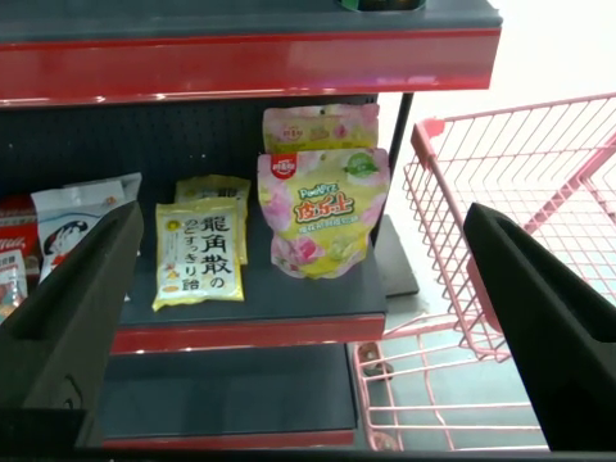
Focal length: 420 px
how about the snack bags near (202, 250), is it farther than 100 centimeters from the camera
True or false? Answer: False.
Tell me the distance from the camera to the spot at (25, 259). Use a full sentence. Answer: Seen from the camera, the spot at (25, 259) lies at a depth of 58.5 centimeters.
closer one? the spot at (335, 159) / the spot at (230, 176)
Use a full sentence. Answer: Comparing the spot at (335, 159) with the spot at (230, 176), the nearer to the camera is the spot at (335, 159).
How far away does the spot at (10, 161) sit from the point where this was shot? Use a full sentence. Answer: The distance between the lens and the spot at (10, 161) is 67.7 centimeters.
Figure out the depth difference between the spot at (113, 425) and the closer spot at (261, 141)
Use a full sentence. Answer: Relative to the spot at (261, 141), the spot at (113, 425) is further back by 13.4 centimeters.
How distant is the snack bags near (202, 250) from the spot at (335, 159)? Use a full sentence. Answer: distance from the spot at (335, 159) to the snack bags near (202, 250) is roughly 24.7 centimeters
